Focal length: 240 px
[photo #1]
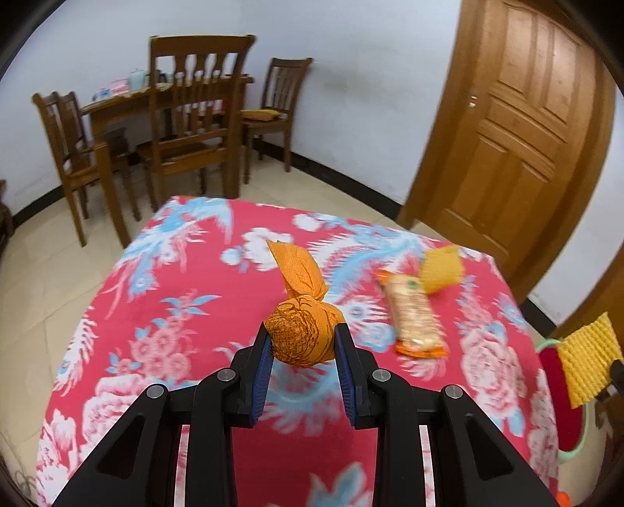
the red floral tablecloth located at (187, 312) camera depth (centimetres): 20
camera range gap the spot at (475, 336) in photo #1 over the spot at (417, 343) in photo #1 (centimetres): 3
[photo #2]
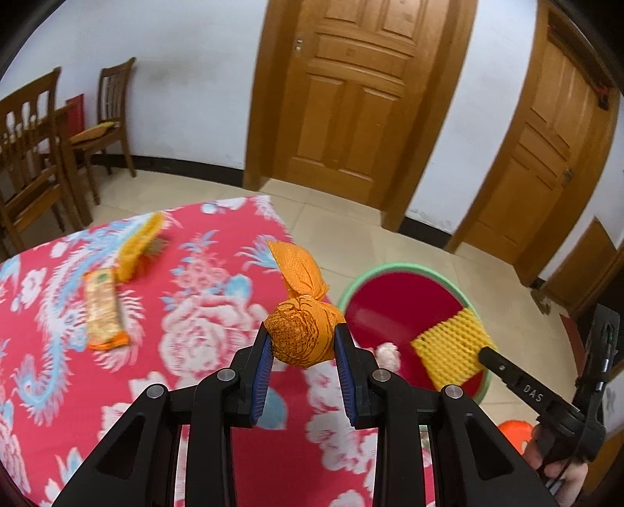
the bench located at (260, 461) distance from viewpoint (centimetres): 14
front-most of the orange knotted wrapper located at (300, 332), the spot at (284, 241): orange knotted wrapper located at (300, 332)
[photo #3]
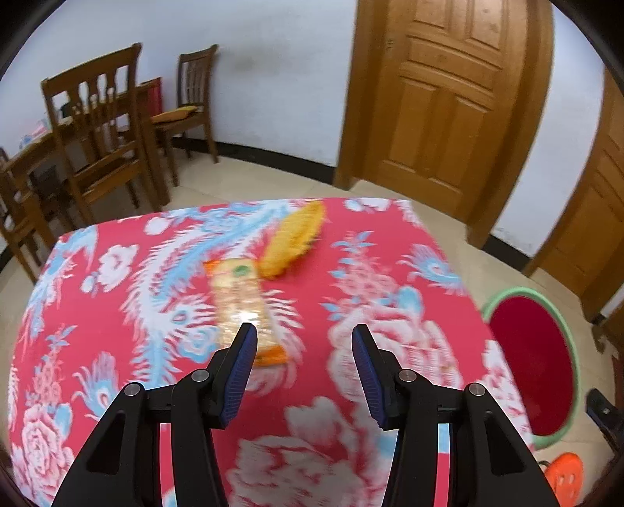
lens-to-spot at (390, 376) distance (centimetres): 8
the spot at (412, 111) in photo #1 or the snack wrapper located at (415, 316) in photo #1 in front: snack wrapper located at (415, 316) in photo #1
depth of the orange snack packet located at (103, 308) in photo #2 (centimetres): 17
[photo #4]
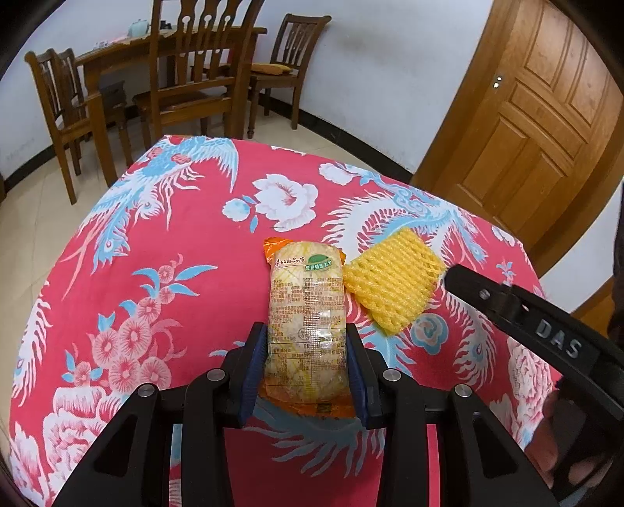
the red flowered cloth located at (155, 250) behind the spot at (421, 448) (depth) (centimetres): 10
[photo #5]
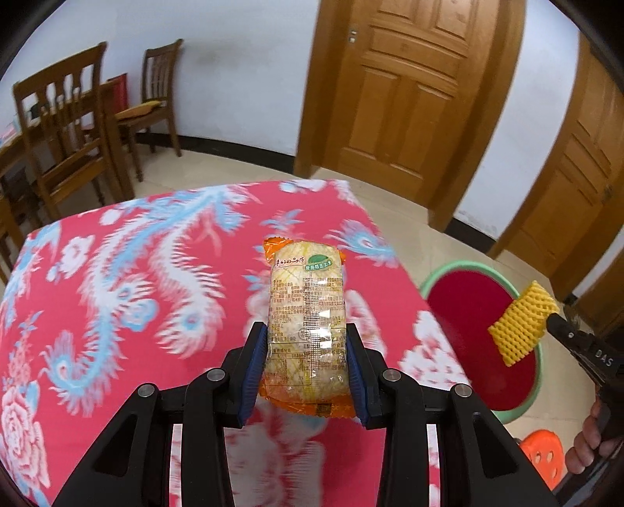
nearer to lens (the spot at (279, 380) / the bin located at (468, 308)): spot at (279, 380)
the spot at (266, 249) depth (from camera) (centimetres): 15
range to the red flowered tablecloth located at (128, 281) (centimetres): 20
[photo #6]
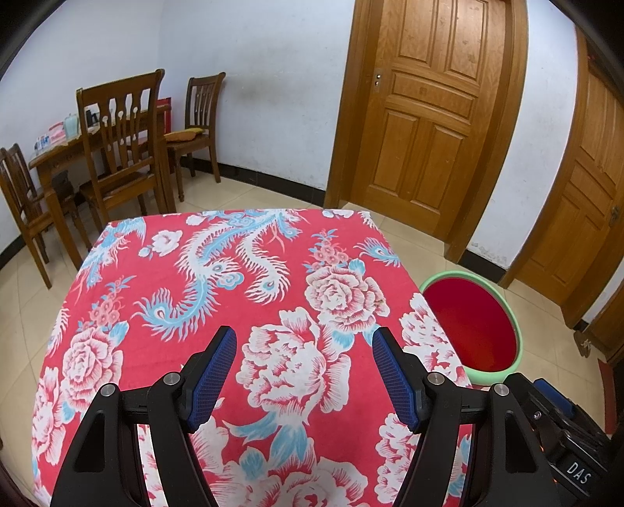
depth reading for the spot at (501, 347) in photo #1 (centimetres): 22
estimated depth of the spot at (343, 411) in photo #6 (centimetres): 21
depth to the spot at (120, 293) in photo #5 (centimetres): 19
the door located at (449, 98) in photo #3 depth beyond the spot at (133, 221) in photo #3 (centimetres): 62
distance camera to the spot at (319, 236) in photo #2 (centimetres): 124
